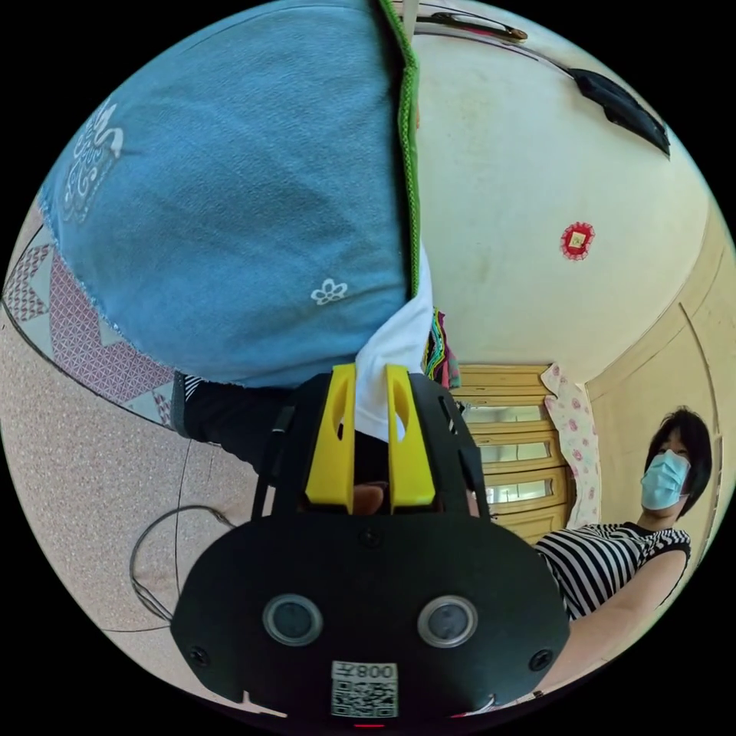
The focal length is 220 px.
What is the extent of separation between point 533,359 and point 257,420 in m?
3.037

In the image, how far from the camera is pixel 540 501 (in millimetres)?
1674

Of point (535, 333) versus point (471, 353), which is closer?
point (535, 333)

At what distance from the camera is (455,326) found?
2.112 m

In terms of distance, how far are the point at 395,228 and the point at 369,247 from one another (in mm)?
29

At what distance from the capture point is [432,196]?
3.510 feet

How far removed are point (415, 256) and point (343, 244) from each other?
0.073 m

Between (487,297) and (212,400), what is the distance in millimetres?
2073

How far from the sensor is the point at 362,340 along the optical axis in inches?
10.60

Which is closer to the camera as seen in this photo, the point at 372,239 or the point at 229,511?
the point at 372,239

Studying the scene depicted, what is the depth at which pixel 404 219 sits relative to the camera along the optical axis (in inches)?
6.09

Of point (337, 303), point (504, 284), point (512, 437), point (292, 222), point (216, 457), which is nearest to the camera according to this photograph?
point (292, 222)

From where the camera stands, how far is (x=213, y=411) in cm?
47.7

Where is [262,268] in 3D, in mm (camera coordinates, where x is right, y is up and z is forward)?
(-89, 88, 153)

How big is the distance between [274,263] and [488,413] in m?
2.688

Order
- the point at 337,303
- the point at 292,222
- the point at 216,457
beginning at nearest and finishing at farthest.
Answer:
the point at 292,222
the point at 337,303
the point at 216,457

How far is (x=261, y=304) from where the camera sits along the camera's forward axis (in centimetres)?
18.1

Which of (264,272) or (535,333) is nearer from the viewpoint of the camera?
(264,272)

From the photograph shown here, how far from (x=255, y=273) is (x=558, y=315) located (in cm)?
253.7

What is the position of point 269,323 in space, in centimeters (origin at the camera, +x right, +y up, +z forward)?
(-10.5, 5.4, 20.7)

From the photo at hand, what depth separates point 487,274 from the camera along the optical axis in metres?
1.494

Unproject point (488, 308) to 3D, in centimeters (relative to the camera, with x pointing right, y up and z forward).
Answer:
(113.0, 63.4, 181.0)

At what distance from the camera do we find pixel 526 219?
1.007 metres
